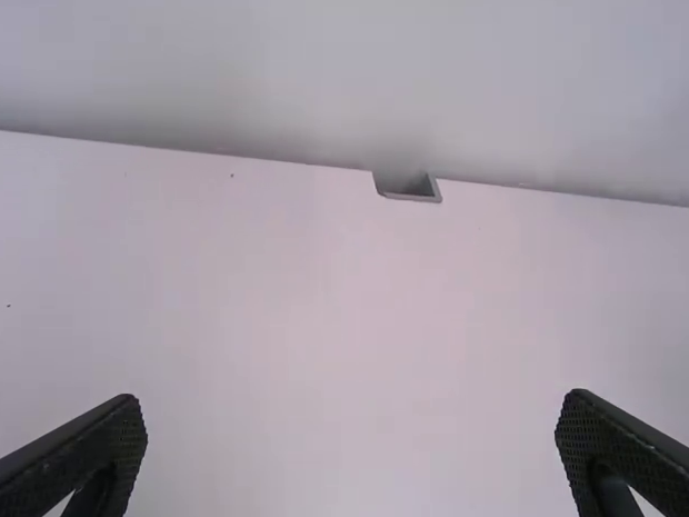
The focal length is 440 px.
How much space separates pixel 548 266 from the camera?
0.405 metres

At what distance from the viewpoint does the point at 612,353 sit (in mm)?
371

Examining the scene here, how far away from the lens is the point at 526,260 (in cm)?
39.9

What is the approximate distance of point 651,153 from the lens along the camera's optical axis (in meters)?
0.480

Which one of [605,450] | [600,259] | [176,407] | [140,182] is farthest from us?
[600,259]

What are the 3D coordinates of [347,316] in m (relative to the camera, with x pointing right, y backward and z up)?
(0.002, -0.304, -0.040)

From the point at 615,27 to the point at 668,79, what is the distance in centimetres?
10.3

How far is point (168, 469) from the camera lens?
8.68 inches

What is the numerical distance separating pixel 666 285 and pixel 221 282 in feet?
1.494

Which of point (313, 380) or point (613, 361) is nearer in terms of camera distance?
point (313, 380)

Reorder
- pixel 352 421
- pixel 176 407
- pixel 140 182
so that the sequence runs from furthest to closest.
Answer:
pixel 140 182, pixel 352 421, pixel 176 407

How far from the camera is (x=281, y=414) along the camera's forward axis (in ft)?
0.832

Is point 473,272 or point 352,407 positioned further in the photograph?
point 473,272

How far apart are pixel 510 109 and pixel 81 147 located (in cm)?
35.1

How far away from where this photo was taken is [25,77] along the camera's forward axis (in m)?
0.290

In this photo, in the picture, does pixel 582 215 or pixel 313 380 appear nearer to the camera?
pixel 313 380

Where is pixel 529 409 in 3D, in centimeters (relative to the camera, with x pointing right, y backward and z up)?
(13.5, -31.2, -11.0)

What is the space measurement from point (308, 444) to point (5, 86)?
30.7cm

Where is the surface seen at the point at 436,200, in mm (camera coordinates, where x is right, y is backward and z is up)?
(85, -401, 53)

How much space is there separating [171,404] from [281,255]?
12.2 centimetres

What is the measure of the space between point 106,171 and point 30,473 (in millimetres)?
283

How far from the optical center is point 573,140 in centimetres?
43.8

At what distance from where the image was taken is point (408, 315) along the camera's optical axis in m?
0.322
